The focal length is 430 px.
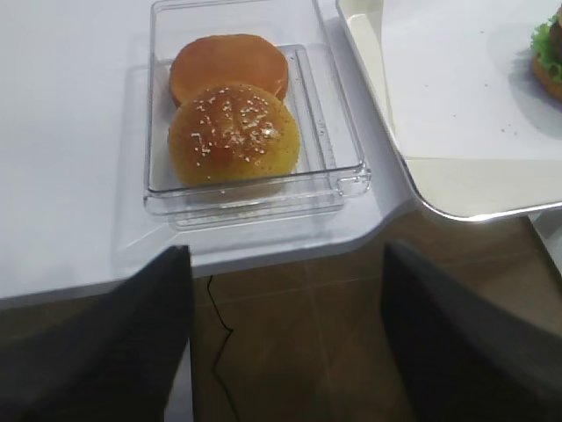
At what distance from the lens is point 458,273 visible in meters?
1.22

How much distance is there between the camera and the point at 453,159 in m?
0.32

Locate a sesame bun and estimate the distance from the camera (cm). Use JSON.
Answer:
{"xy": [232, 133], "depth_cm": 27.3}

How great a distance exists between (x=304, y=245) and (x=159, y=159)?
13.0 cm

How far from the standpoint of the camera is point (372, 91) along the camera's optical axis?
1.143 ft

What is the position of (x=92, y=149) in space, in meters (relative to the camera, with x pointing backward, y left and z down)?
(-0.334, 0.146, -0.032)

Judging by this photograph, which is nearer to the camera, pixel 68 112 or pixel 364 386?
pixel 68 112

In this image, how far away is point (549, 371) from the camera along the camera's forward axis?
5.9 cm

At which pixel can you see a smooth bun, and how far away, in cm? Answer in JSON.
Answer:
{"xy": [228, 66], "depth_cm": 34.6}

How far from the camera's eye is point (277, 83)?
1.117 feet

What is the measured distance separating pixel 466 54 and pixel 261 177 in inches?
9.47

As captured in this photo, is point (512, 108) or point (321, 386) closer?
point (512, 108)

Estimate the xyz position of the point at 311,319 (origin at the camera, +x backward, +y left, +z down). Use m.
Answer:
(-1.142, -0.077, 0.340)

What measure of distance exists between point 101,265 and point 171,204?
73mm

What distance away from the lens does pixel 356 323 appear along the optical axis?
3.721ft

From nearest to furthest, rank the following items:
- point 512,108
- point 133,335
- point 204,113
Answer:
point 133,335, point 204,113, point 512,108

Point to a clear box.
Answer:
[346, 163]

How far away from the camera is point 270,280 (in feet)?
3.94

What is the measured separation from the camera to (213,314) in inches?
45.39

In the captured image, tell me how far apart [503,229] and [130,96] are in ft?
4.04
